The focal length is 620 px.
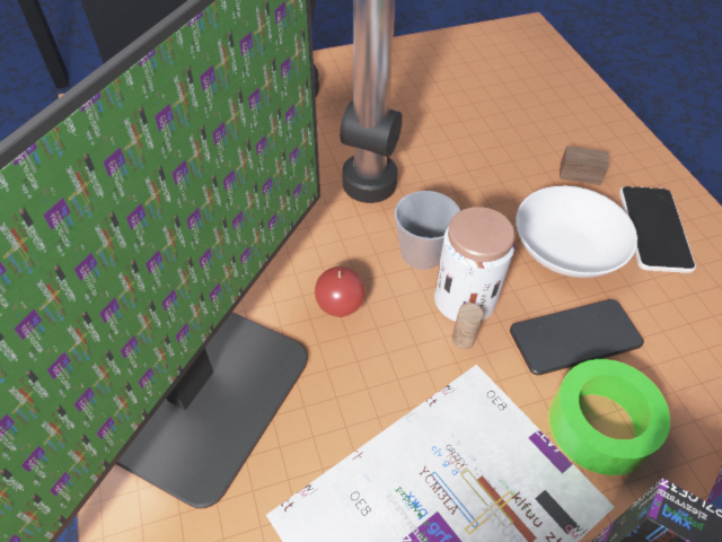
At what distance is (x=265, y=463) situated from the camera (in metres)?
0.672

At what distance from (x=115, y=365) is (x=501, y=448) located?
1.360 feet

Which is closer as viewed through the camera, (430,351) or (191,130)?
(191,130)

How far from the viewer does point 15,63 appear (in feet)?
8.115

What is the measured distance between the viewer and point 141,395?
0.581 m

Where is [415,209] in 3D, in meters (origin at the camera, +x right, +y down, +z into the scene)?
(0.074, -0.083, 0.839)

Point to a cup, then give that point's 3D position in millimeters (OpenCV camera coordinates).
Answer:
(425, 223), at (90, -66, 857)

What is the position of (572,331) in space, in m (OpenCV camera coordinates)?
(0.264, 0.075, 0.773)

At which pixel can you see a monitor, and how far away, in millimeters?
(152, 262), 518 millimeters

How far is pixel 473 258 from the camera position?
686 millimetres

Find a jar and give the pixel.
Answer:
[474,261]

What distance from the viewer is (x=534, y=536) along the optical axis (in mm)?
629

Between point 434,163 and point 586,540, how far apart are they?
1.874 ft

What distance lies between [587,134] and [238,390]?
2.289 feet

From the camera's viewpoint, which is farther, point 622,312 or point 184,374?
point 622,312

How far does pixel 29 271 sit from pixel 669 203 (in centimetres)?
84.8

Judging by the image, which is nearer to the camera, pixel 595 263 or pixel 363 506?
pixel 363 506

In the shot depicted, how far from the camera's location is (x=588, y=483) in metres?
0.663

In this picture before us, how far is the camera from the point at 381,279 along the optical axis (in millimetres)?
829

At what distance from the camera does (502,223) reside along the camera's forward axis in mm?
708
